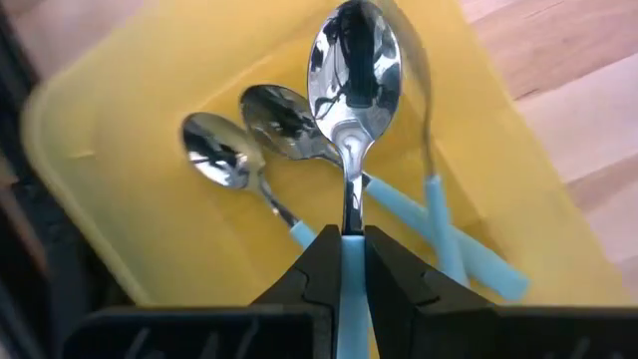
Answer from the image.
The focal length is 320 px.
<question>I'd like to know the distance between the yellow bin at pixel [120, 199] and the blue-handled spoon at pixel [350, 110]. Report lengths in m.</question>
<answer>approx. 0.14 m</answer>
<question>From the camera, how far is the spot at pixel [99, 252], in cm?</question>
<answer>approx. 15 cm</answer>
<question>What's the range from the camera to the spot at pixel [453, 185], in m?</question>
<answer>approx. 0.15 m</answer>
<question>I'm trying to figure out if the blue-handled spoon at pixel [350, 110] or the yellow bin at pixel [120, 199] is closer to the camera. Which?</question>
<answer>the blue-handled spoon</answer>
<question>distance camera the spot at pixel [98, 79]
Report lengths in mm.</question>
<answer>approx. 156 mm</answer>
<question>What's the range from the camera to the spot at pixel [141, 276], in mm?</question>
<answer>approx. 159 mm</answer>
